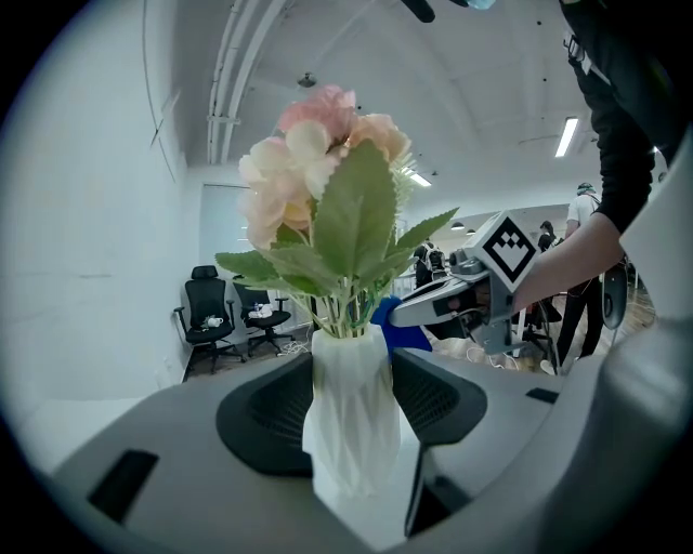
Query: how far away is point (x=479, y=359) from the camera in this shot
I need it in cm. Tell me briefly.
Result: The depth of point (x=479, y=359) is 127.2 cm.
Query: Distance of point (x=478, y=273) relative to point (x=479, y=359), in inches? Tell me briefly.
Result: Measured in 3D, the distance from point (x=479, y=359) to point (x=478, y=273) is 72.5 in.
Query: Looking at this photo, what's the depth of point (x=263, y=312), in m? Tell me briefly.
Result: Point (x=263, y=312) appears at a camera distance of 2.021 m.
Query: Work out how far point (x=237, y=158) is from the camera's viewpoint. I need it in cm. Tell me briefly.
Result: Along the camera's viewing axis, point (x=237, y=158) is 199.1 cm out.
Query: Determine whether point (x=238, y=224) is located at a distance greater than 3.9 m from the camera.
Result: nope
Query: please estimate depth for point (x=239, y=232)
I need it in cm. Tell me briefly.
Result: The range from the camera to point (x=239, y=232) is 212.6 cm.
